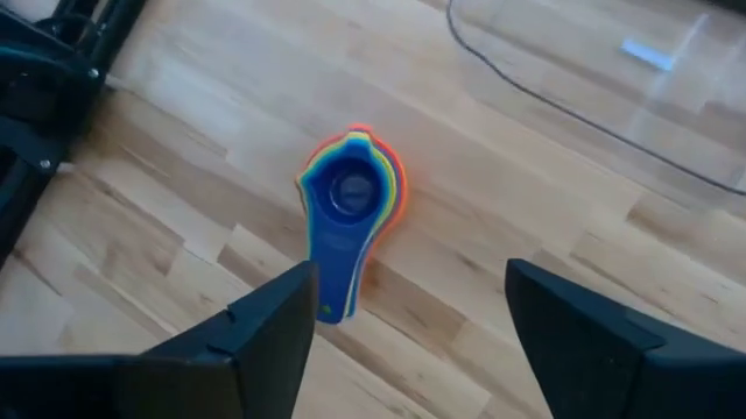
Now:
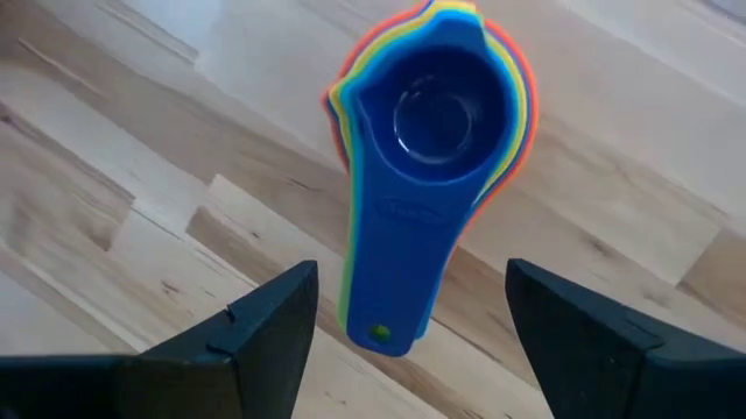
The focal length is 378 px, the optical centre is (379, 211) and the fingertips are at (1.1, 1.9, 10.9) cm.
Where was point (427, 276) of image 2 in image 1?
[346, 277]
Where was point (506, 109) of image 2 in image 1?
[382, 189]
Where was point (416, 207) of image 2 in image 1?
[339, 238]
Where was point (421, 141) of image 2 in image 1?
[345, 203]
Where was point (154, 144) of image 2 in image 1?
[199, 207]
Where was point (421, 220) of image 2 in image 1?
[342, 245]
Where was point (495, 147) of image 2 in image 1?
[378, 206]
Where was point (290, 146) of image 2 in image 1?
[282, 205]
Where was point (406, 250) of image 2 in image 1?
[335, 261]
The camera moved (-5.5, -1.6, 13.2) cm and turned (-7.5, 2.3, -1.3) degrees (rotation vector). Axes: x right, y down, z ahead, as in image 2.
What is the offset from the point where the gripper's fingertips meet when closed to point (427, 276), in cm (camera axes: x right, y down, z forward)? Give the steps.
In image 1: (346, 277)
Lens distortion: small
Corrected for the turn = (346, 277) rotated by (7.5, -2.3, 1.3) degrees = (330, 226)
Parallax in x = 330 - 427 = -97 px
Pixels from centre = 330 - 379 = -49 px
Depth = (focal length * move right - pixels from centre * move ahead) / parallax = (378 * (-5.5) - (-49) * 13.2) / (-97) = (-2079 - (-646.8)) / (-97) = -1432.2 / (-97) = 14.8 cm
Right of the camera = (x - centre x) * depth / focal length = (427 - 379) * 14.8 / 378 = 1.9 cm
Down from the camera = (y - centre y) * depth / focal length = (276 - 211) * 14.8 / 378 = 2.5 cm
From the fingertips = (right, down, depth) - fingertips = (1.9, 2.5, 14.8) - (1.1, 1.9, 10.9) = (0.8, 0.6, 3.9) cm
Is that point where the fingertips would close? no
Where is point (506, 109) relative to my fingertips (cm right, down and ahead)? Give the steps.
In image 1: (382, 189)
Lens distortion: small
Corrected for the turn = (382, 189) rotated by (7.5, -2.3, 1.3) degrees = (368, 139)
Parallax in x = 368 - 506 = -138 px
Pixels from centre = 368 - 379 = -11 px
Depth = (focal length * move right - pixels from centre * move ahead) / parallax = (378 * (-5.5) - (-11) * 13.2) / (-138) = (-2079 - (-145.2)) / (-138) = -1933.8 / (-138) = 14.0 cm
Right of the camera = (x - centre x) * depth / focal length = (506 - 379) * 14.0 / 378 = 4.7 cm
Down from the camera = (y - centre y) * depth / focal length = (109 - 211) * 14.0 / 378 = -3.8 cm
From the fingertips = (right, down, depth) - fingertips = (4.7, -3.8, 14.0) - (1.1, 1.9, 10.9) = (3.6, -5.7, 3.1) cm
Is that point where the fingertips would close? no
